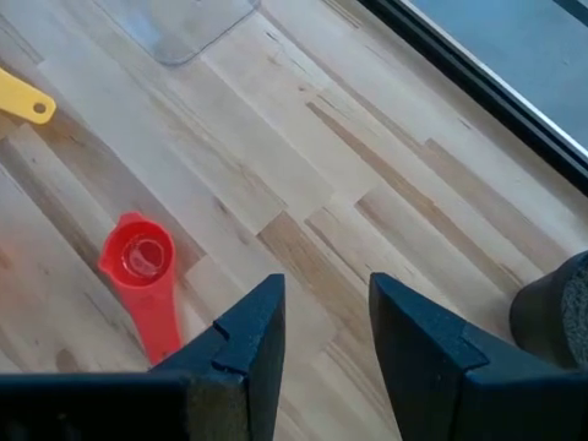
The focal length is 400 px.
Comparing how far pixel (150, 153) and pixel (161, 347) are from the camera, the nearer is pixel (161, 347).
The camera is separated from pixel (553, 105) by 56 inches.
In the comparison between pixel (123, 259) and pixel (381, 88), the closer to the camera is pixel (123, 259).
